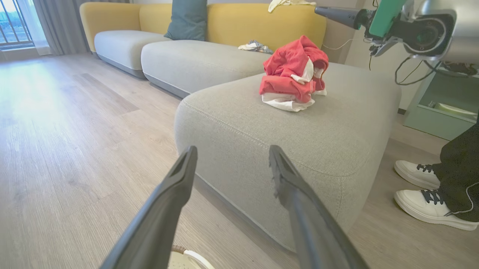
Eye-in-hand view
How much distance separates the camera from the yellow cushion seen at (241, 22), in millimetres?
approx. 1431 mm
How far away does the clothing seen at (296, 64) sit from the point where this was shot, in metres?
approx. 0.457 m
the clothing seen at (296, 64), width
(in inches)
approx. 6.1 in
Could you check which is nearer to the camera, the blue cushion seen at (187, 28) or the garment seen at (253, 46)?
the garment
